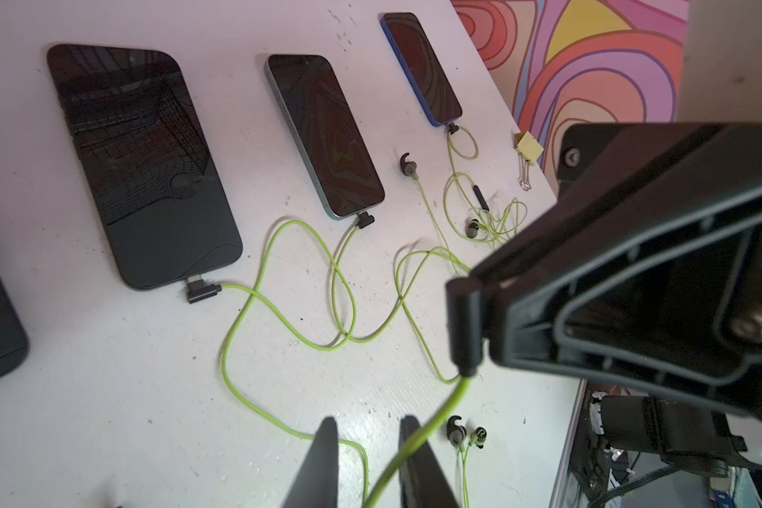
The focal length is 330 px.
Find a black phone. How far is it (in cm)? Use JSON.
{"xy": [320, 118], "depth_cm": 30.6}
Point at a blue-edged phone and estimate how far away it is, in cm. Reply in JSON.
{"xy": [402, 27], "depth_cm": 43.5}
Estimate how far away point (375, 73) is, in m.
0.386
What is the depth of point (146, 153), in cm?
21.3
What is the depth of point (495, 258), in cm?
7.9
